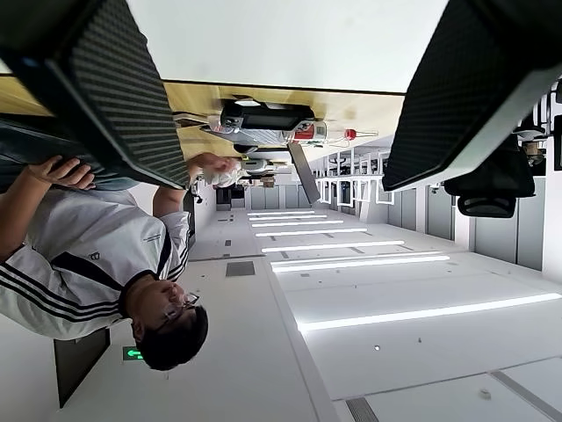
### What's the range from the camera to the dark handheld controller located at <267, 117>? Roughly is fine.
57 centimeters.

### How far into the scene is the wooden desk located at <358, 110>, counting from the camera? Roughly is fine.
61 centimeters.

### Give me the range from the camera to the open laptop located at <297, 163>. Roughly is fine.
80 centimeters.

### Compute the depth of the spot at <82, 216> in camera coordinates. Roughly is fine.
82 centimeters.

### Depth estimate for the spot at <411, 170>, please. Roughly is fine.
8 centimeters.

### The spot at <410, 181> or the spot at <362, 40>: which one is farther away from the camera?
The spot at <362, 40>.

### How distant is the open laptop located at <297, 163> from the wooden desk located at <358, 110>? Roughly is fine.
25 centimeters.

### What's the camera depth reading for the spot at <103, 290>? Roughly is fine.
78 centimeters.

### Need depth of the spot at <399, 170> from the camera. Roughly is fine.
9 centimeters.

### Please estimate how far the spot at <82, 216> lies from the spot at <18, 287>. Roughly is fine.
24 centimeters.

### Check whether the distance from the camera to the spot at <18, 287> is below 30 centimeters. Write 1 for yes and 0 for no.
0

